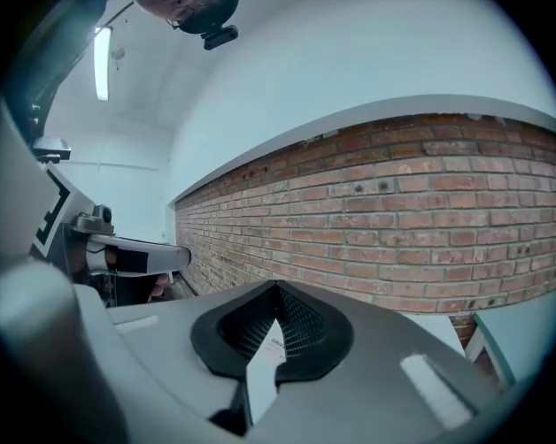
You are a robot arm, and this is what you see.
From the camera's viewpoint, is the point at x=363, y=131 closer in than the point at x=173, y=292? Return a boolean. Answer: True
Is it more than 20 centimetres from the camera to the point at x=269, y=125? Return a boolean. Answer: True
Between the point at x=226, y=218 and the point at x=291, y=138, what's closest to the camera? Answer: The point at x=291, y=138 is the nearer one.
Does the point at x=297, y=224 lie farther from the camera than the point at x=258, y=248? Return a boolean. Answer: False
